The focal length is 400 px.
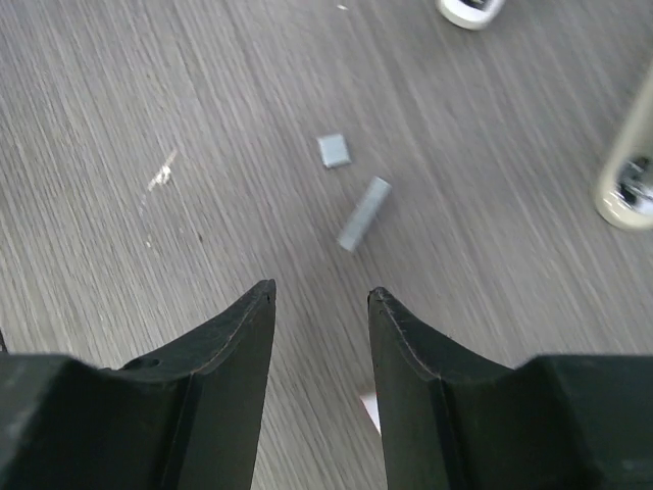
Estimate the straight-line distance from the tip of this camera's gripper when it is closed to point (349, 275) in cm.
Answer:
4.7

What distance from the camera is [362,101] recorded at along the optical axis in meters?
0.20

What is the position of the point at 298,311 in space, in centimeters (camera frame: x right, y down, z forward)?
(-1.4, 3.2, 19.3)

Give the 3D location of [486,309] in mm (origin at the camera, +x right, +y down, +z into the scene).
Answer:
(77, 32, 194)

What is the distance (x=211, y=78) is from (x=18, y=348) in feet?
0.54

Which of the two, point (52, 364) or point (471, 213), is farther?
point (471, 213)

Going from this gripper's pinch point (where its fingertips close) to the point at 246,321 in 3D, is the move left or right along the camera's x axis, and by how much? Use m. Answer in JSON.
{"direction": "left", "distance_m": 0.018}

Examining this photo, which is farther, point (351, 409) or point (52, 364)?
point (351, 409)

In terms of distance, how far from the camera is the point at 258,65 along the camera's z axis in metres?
0.20

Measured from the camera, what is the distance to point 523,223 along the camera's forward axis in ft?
0.65

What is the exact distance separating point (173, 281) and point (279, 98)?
10.5 cm

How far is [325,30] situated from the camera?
205mm

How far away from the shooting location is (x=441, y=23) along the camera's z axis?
206mm

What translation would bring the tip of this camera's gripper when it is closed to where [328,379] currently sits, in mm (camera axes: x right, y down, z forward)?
(3, 46, 41)

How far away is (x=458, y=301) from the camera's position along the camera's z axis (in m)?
0.19

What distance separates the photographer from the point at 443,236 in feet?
0.65

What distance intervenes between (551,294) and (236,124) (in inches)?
7.00

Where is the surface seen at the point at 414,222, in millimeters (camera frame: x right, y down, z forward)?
(43, -11, 197)

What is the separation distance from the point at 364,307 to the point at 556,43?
169 mm

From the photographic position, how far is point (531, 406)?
3.9 cm

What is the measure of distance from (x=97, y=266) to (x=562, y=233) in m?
0.23

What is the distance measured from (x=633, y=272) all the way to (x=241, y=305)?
0.19 metres

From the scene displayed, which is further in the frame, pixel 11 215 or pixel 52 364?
pixel 11 215

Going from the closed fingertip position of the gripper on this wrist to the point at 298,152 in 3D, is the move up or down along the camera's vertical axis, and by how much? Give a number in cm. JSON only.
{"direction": "up", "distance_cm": 6.4}

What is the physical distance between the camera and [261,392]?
0.400 feet
